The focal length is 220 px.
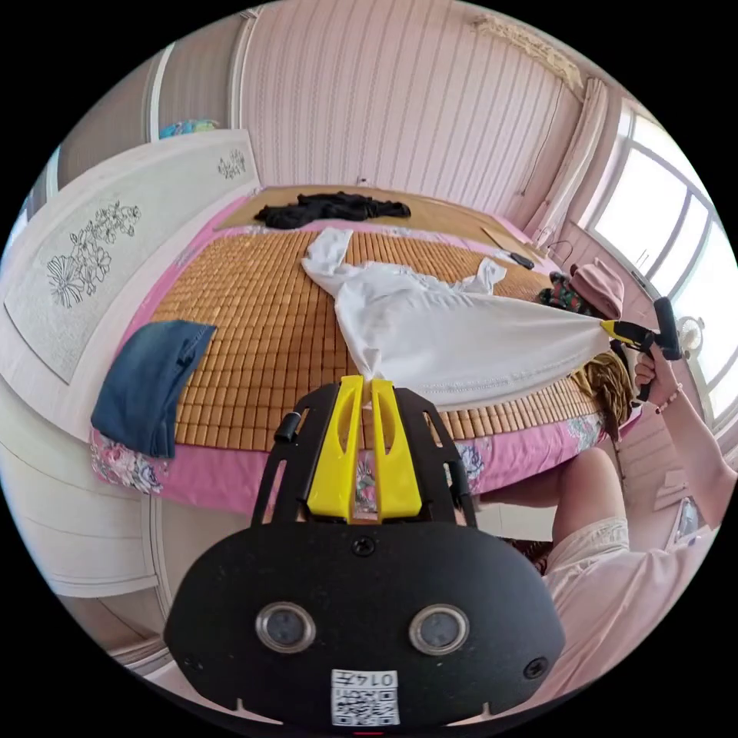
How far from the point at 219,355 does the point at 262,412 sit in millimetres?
178

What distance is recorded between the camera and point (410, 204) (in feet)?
3.781

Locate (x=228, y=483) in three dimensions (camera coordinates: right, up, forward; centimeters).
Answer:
(-23.7, -17.5, 28.9)

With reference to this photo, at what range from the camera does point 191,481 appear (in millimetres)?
274

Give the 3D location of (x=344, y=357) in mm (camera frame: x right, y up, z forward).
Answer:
(-54, 41, 430)

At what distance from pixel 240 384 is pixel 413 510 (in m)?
0.411

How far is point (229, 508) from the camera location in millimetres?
281

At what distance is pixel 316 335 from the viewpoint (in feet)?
1.478

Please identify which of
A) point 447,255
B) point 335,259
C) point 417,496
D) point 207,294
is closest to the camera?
point 417,496

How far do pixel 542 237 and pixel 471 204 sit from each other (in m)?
0.699

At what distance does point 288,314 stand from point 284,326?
0.036 meters

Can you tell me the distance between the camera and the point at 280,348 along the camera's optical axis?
42.4 centimetres

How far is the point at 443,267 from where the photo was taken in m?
0.732

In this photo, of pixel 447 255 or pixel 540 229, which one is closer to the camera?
pixel 447 255

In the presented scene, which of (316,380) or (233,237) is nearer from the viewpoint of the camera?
(316,380)

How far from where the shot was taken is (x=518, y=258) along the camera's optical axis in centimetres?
97.7

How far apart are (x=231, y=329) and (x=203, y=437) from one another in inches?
10.04

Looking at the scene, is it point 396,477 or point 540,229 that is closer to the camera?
point 396,477

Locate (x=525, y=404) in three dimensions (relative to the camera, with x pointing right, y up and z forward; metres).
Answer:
(0.377, -0.066, 0.449)

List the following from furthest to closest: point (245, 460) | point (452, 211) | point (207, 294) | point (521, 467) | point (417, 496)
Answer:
point (452, 211) → point (207, 294) → point (521, 467) → point (245, 460) → point (417, 496)

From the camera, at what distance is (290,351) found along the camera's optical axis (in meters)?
0.423

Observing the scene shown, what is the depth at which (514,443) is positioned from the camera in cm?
39.9

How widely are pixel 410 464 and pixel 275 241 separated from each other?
89.0 cm
